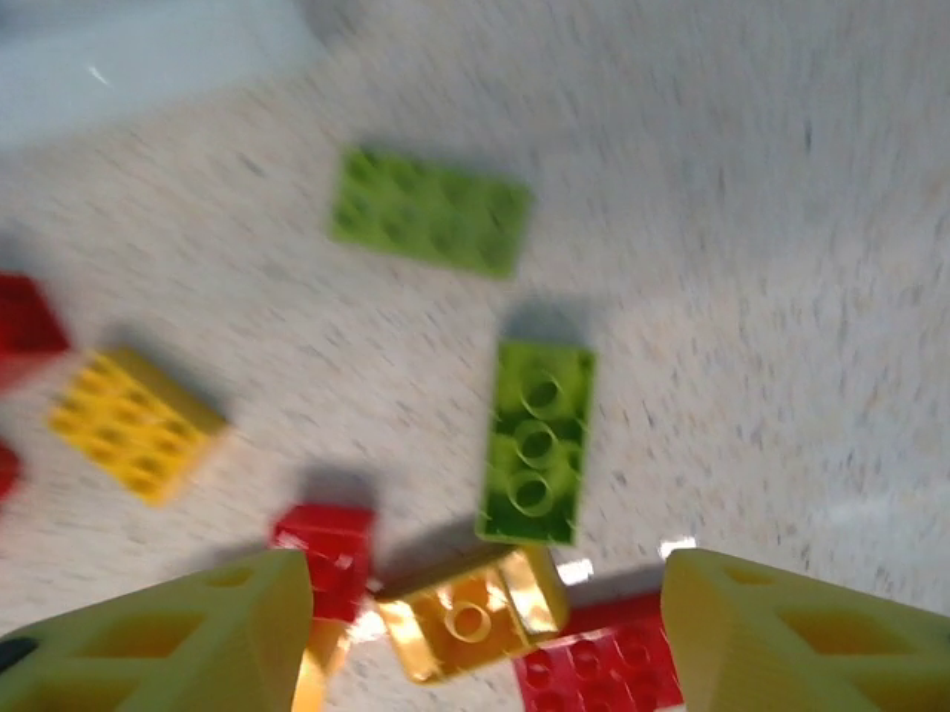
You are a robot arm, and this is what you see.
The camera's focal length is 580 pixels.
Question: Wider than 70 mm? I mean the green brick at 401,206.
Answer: no

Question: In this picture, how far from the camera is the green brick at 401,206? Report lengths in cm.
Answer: 19.1 cm

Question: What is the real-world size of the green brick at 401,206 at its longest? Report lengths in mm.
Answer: 62 mm

